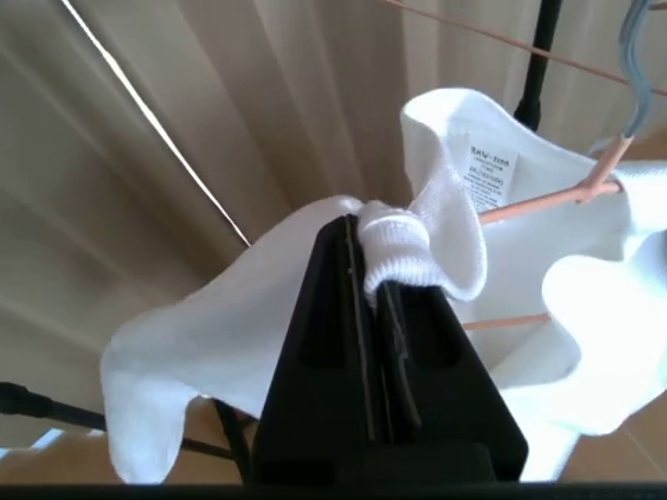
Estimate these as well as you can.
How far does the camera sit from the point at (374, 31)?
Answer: Approx. 0.732 metres.
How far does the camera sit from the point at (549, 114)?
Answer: Approx. 1.126 metres.
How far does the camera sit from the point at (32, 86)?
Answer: Approx. 0.553 metres.
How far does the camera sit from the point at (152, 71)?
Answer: Approx. 0.607 metres.
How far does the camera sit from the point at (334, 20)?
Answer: Approx. 0.702 metres.
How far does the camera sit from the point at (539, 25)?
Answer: Approx. 0.481 metres.
